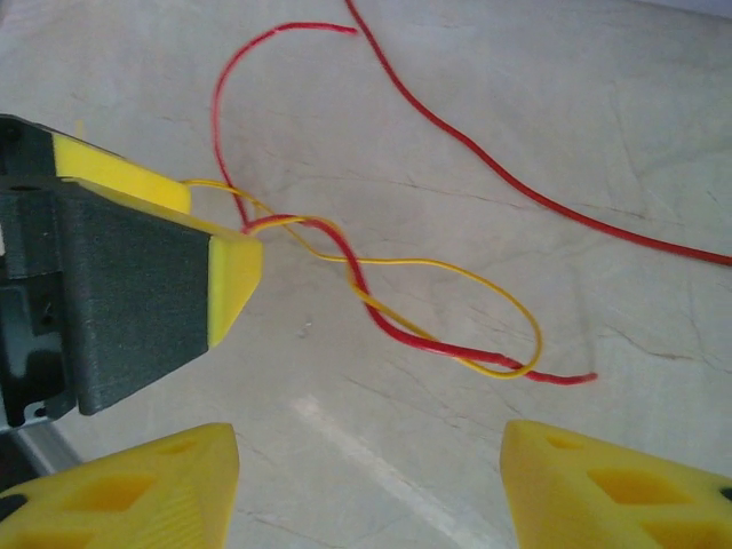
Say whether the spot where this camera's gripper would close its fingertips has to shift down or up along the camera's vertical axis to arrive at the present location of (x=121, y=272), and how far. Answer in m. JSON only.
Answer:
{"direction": "up", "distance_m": 0.036}

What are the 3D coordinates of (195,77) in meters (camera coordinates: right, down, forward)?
(-0.108, -0.130, 0.292)

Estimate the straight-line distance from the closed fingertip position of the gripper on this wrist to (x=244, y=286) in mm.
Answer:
69

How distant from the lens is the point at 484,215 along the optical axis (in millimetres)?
200

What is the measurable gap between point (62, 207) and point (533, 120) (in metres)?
0.179

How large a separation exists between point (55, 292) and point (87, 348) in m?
0.015

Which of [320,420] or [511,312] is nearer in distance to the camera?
[511,312]

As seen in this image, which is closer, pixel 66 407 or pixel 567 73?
pixel 66 407

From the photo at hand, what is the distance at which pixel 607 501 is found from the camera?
0.061 metres

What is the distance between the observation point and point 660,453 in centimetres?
16.2

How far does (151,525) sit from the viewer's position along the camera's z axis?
0.199 ft

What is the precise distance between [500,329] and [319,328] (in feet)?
0.294

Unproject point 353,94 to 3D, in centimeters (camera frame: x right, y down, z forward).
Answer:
(-0.4, -9.6, 23.7)

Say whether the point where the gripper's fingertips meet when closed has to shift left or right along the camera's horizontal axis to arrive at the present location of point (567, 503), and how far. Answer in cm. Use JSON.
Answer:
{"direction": "right", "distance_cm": 2.9}

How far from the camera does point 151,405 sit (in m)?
0.277

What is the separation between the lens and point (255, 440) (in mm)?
240

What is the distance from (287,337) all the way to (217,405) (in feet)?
0.199

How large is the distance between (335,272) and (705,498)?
182 millimetres

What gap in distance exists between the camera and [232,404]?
24.9cm

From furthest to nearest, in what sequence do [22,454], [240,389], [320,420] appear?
[22,454]
[240,389]
[320,420]

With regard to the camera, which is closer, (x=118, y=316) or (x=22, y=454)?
(x=118, y=316)

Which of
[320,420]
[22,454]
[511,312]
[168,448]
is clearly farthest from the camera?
[22,454]

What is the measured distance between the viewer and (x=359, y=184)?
0.229m

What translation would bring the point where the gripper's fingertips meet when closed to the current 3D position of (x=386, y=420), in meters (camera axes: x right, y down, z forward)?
(0.010, 0.032, 0.117)

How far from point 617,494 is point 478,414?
0.123 meters

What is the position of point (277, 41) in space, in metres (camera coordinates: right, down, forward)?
(-0.049, -0.139, 0.264)

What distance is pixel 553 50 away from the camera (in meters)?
0.194
